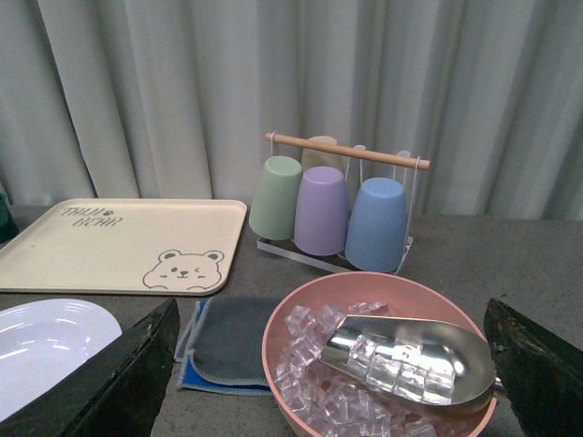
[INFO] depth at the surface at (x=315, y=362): 14 inches
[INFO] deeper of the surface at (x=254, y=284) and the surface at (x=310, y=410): the surface at (x=254, y=284)
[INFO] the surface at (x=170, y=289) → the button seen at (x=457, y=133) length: button not found
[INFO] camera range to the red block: no red block in view
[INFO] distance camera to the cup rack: 21 inches
